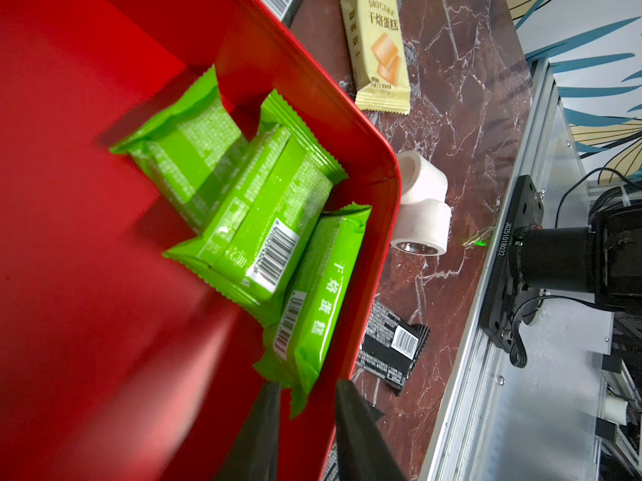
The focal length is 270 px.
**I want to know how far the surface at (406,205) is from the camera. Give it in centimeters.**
19.2 centimeters

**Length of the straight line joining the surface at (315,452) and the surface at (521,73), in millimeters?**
485 millimeters

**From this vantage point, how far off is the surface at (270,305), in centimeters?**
11.5 centimeters

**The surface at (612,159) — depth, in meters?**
0.520 meters

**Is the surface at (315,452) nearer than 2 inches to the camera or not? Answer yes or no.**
no

